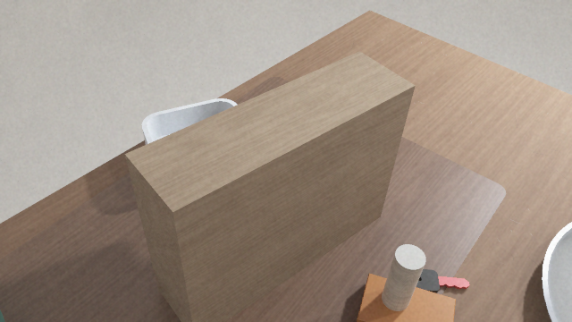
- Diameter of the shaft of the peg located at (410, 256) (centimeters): 2.1
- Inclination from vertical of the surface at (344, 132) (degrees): 0
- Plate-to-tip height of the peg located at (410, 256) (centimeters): 5.3
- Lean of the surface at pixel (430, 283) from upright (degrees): 90
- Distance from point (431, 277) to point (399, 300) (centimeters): 5.8
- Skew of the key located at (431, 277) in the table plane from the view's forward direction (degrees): 88
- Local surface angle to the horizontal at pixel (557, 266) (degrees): 28
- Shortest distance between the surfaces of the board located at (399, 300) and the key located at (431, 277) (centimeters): 0.7
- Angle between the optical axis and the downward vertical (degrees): 46
